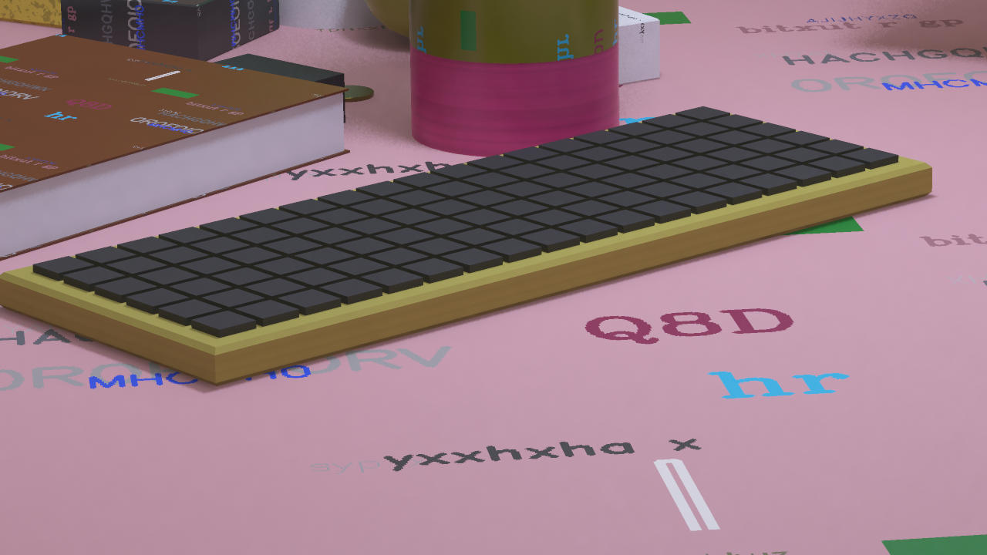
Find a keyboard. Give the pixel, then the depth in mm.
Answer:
(455,242), 1512 mm

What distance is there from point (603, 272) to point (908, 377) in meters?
0.154

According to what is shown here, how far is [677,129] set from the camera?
5.473ft

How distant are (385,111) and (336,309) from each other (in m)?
0.341

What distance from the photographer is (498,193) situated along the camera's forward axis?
62.04 inches

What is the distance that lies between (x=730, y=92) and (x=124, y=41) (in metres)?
0.283

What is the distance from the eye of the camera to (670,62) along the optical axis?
1.852m

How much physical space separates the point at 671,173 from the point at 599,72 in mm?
113

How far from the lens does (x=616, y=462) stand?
1.324m

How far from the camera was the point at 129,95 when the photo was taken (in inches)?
66.58

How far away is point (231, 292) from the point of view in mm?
1453

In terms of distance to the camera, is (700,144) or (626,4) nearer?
(700,144)

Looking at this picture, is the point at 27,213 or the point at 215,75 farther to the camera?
the point at 215,75

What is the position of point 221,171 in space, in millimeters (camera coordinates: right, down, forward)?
(-109, -43, 1648)

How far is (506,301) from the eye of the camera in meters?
1.485

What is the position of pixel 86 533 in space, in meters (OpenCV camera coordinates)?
(-0.126, 0.079, 1.266)

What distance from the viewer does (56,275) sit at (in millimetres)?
1480
